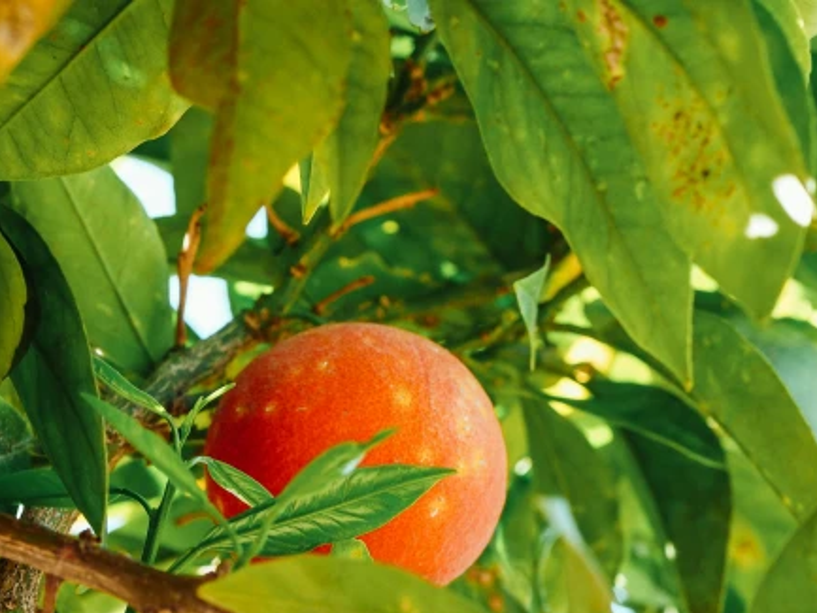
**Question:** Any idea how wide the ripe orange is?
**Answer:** 6.3 cm

